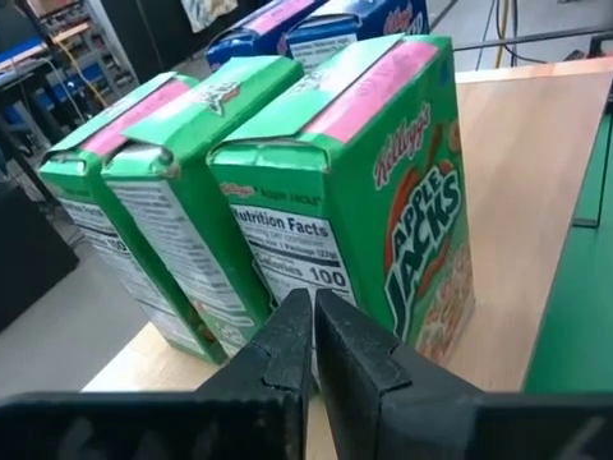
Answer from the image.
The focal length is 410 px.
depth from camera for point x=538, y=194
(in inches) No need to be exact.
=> 9 inches
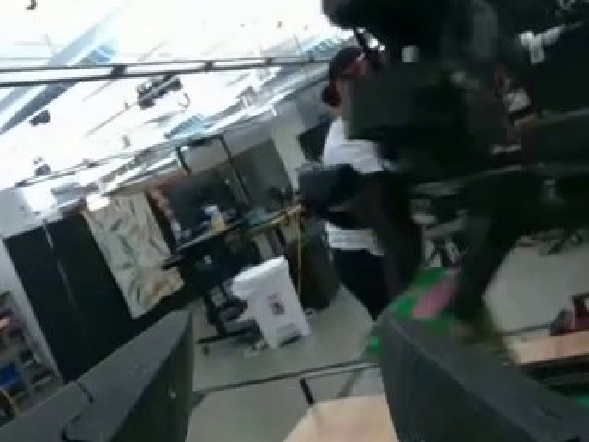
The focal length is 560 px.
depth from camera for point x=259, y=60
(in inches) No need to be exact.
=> 215 inches
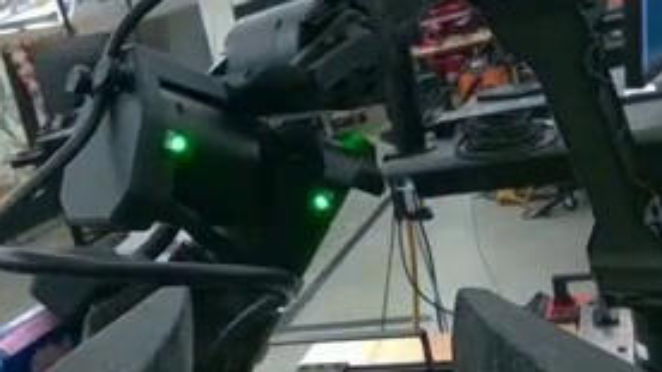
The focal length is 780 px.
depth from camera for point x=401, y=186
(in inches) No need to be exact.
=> 49 inches
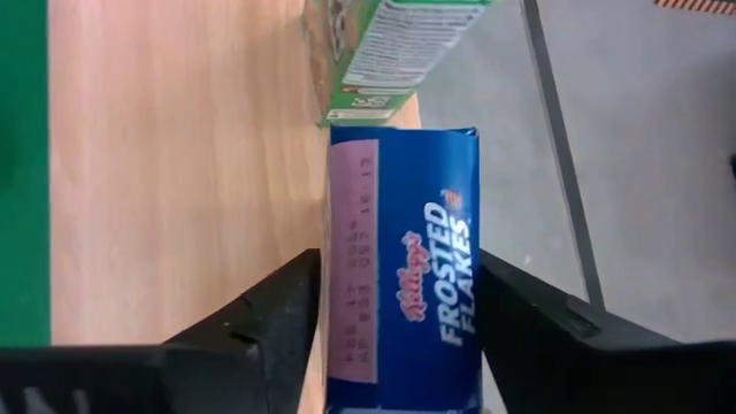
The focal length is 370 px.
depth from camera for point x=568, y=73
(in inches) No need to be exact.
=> 63 inches
